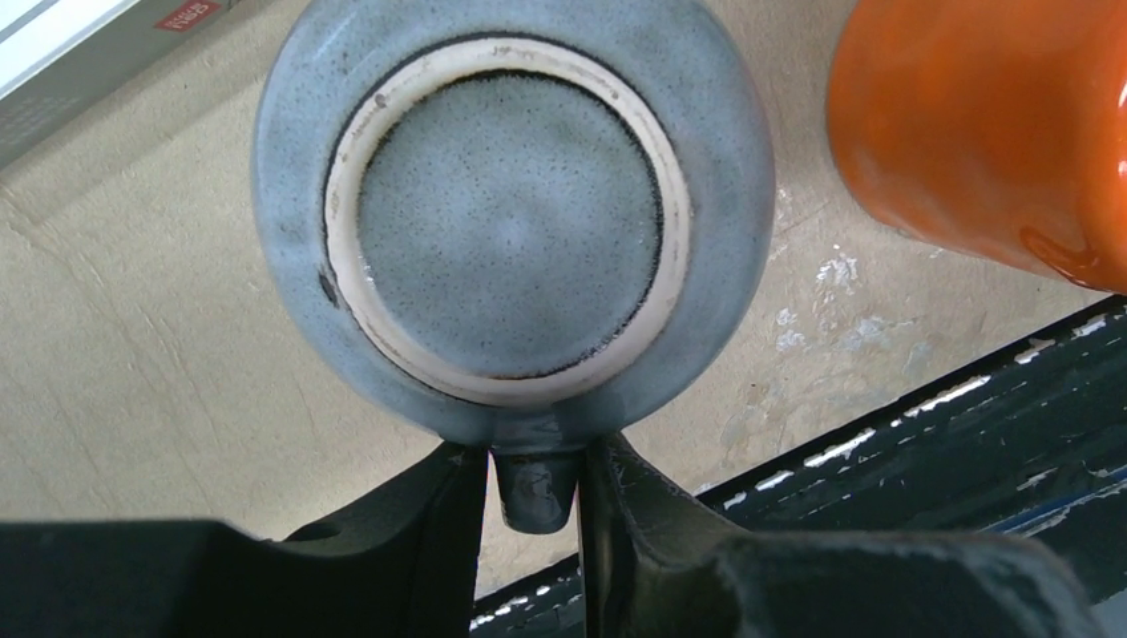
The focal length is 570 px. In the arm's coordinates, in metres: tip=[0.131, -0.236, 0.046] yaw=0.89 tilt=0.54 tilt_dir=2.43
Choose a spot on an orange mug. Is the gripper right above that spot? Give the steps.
Orange mug: at (976, 103)
Where the gripper would land: (542, 420)
Gap right in the picture ≈ 0.081 m
Gap up in the picture ≈ 0.076 m
Picture right, in the arm's axes = (cos(yaw), sin(yaw)) = (cos(0.89), sin(0.89)) = (0.629, 0.777)
Picture up, in the arm's axes = (-sin(yaw), cos(yaw)) = (-0.777, 0.629)
Move = gap right × picture right + gap up × picture up = 0.081 × (0.629, 0.777) + 0.076 × (-0.777, 0.629) = (-0.008, 0.111) m
Target = tip + move = (0.131, -0.236) + (-0.008, 0.111) = (0.123, -0.125) m
Length of the move = √((-0.008)² + 0.111²) = 0.111 m
Lined up (within 0.02 m)? 0.111 ≥ 0.02, so no
